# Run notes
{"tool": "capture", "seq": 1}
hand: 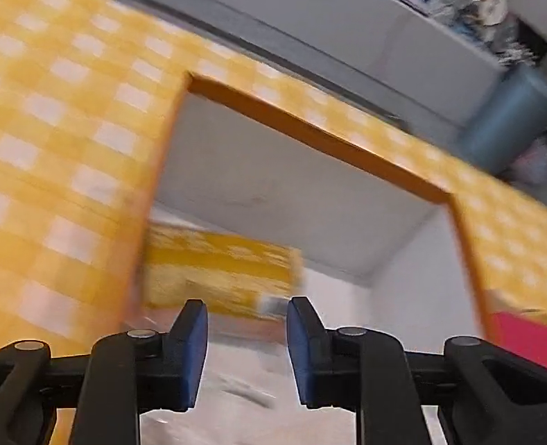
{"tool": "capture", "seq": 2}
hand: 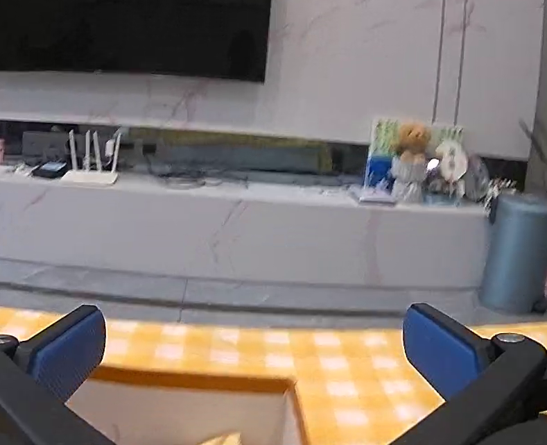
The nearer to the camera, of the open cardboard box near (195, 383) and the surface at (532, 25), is the open cardboard box near (195, 383).
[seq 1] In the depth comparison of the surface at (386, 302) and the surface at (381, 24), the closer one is the surface at (386, 302).
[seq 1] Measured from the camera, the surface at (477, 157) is 186.4 centimeters away.
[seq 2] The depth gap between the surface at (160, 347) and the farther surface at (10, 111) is 127.1 centimeters.
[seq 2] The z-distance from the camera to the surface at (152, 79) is 186.9 centimeters.
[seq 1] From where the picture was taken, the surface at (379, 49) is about 177.2 centimeters away.
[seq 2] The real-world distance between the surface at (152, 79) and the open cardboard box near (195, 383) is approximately 170.3 centimeters.
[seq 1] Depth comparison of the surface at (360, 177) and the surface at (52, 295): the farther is the surface at (360, 177).
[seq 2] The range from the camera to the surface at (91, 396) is 34.1 centimeters.
